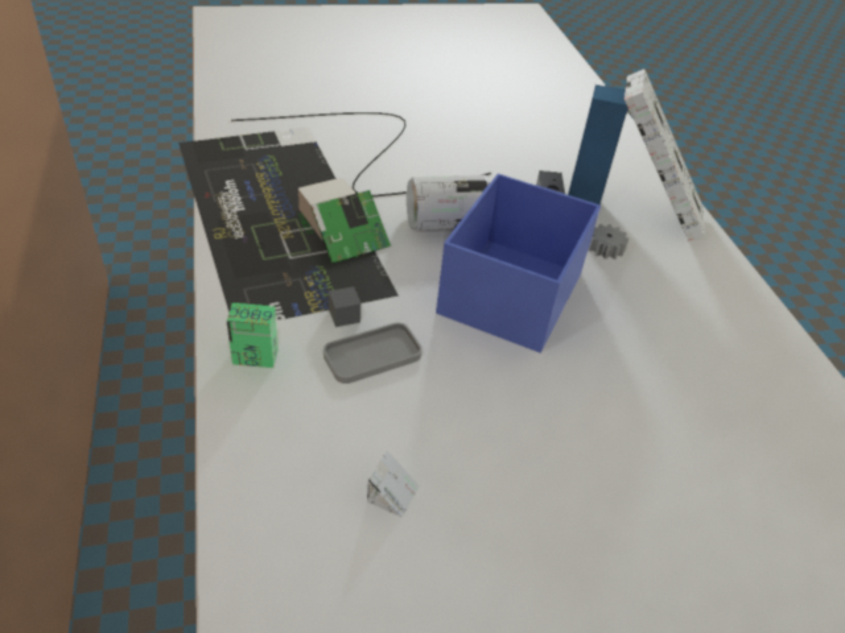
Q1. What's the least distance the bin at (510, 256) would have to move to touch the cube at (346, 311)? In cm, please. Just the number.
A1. 10

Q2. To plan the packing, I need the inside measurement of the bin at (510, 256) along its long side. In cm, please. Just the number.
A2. 17

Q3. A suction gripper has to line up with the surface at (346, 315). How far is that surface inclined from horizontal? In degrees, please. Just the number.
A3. 90

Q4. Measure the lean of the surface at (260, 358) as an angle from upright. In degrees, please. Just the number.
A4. 0

